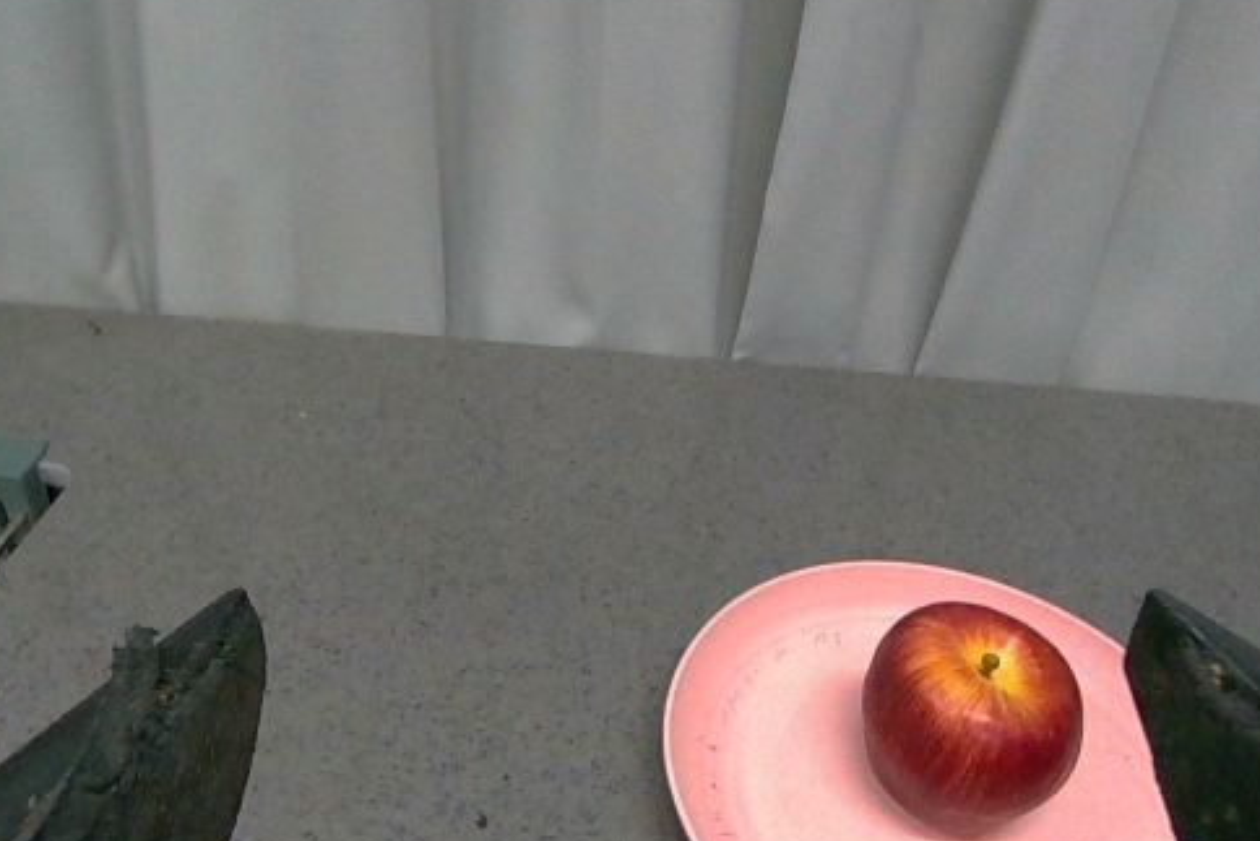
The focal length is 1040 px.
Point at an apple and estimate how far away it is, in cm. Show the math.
Location: (969, 693)
Opposite edges: (972, 605), (972, 834)
Size in the image = 834 - 605 = 229 px
Physical size: about 8.5 cm
Distance = focal length * physical size / size in the image = 1040 * 8.5 / 229 = 38.6 cm
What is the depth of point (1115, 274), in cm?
67.5
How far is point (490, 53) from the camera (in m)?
0.636
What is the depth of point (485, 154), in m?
0.673
